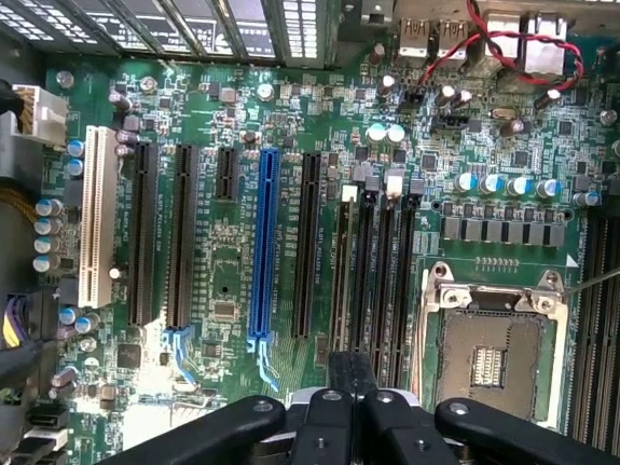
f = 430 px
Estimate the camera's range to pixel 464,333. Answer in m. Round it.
Around 0.21 metres.

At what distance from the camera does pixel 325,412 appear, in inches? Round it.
Around 4 inches.

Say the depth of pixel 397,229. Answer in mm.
Around 209 millimetres.

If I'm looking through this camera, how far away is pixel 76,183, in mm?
Around 206 millimetres.

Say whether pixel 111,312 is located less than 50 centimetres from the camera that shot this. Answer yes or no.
Yes.

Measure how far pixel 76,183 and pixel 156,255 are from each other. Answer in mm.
Around 51 millimetres.

